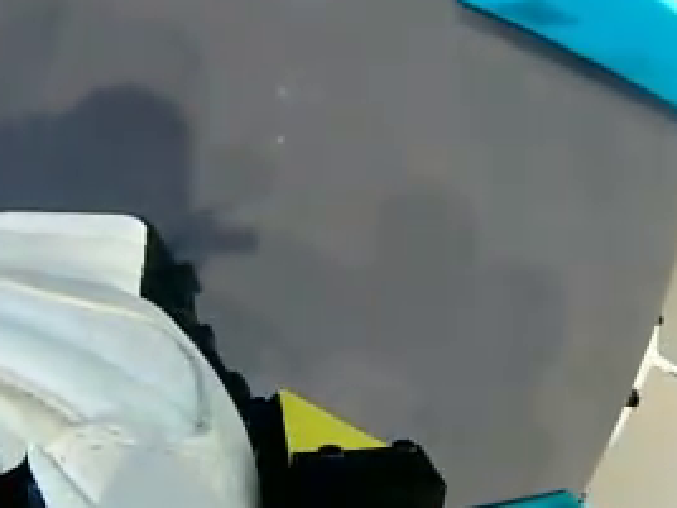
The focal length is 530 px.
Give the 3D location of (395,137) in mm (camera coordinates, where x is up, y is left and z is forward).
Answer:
(72, -37, 327)

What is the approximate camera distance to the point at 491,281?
0.385 meters

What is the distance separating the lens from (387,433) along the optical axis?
39.1cm

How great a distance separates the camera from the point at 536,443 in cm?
46.6

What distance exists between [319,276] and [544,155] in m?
0.191

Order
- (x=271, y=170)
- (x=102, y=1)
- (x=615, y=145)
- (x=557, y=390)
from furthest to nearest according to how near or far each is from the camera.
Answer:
(x=557, y=390), (x=615, y=145), (x=271, y=170), (x=102, y=1)

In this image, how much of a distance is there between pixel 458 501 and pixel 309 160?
0.345 m

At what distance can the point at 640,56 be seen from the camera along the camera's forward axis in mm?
311

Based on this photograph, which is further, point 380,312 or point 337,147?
point 380,312

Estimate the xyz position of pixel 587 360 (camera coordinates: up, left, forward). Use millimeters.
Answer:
(-102, -237, 458)

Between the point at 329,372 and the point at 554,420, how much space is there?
0.254 metres

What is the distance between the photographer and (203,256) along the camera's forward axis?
1.001ft

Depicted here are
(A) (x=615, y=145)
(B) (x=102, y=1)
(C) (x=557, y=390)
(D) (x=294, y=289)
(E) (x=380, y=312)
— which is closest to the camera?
(B) (x=102, y=1)

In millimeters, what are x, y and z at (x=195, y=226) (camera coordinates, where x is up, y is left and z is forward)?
(16, 82, 299)

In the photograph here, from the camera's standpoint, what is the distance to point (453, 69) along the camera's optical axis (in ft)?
1.077

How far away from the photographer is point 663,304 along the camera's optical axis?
0.489 m

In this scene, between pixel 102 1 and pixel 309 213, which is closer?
pixel 102 1

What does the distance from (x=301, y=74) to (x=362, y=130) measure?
0.051 m

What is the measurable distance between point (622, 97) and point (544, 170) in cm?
11.0

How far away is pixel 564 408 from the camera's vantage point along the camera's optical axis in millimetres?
466

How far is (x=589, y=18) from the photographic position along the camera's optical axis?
27.4 cm

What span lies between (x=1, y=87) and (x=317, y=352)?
0.256 m

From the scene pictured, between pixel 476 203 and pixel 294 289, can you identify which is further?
pixel 476 203
